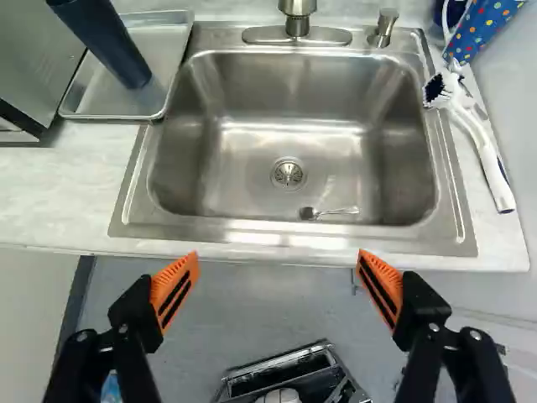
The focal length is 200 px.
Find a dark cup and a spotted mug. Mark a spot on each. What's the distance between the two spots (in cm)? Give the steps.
Dark cup: at (108, 41), depth ≈ 33.4 cm
Spotted mug: at (493, 25), depth ≈ 34.5 cm
Gap in the image plane ≈ 69.4 cm
Depth gap = 34.5 − 33.4 = 1.1 cm
Straight-line distance = √(gap in the image plane² + depth gap²) = √(69.4² + 1.1²) = 69.4 cm
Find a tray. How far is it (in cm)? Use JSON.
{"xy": [164, 50], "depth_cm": 45.8}
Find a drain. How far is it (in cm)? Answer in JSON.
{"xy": [289, 174], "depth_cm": 60.6}
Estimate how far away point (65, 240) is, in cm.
34.3
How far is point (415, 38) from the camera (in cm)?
46.3
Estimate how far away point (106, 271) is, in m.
1.105
